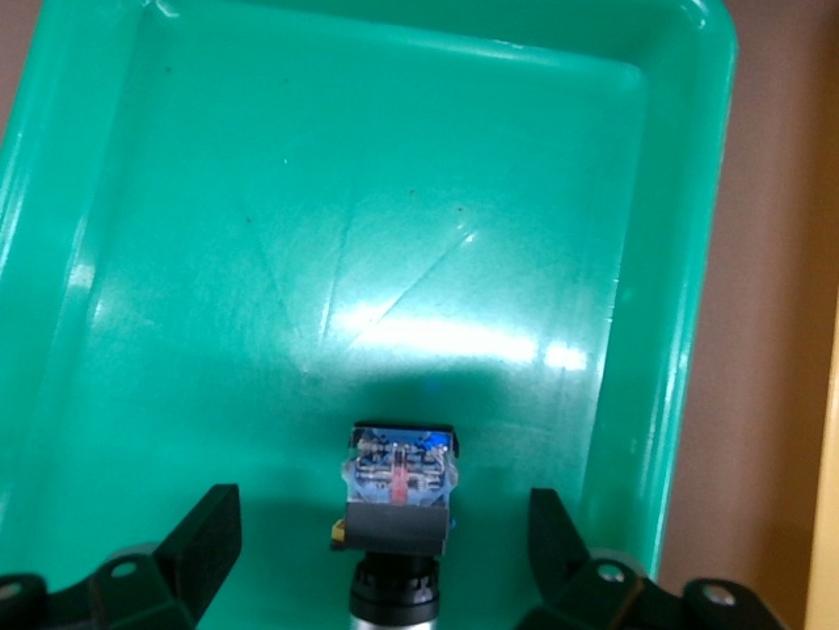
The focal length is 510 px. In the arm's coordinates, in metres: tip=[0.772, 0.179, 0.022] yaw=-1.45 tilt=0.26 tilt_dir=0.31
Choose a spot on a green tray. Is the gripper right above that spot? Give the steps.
Green tray: at (295, 219)
Where the gripper would land: (389, 502)
Gap right in the picture: about -0.039 m
Gap up in the picture: about 0.103 m
Picture right, in the arm's axes = (cos(yaw), sin(yaw)) = (cos(-1.45), sin(-1.45)) = (0.121, -0.993)
Picture up, in the arm's axes = (-sin(yaw), cos(yaw)) = (0.993, 0.121)
Move = gap right * picture right + gap up * picture up = -0.039 * (0.121, -0.993) + 0.103 * (0.993, 0.121) = (0.098, 0.051) m
New position = tip + move = (0.772, 0.179) + (0.098, 0.051) = (0.870, 0.230) m
Length of the move = sqrt(0.098^2 + 0.051^2) = 0.110 m
Lined up (within 0.02 m)? 0.110 >= 0.02, so no
